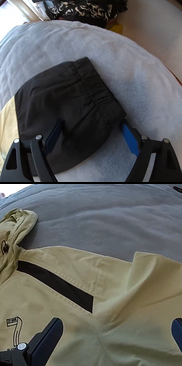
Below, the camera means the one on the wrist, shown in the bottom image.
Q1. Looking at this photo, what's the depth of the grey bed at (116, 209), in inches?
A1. 13.4 inches

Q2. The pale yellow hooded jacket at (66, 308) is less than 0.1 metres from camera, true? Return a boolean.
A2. False

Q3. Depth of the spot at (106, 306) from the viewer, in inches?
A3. 6.7 inches

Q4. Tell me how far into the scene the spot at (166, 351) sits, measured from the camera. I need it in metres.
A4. 0.118 metres

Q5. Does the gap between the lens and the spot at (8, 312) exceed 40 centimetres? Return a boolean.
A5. False

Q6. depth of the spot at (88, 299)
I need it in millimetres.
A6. 188 millimetres

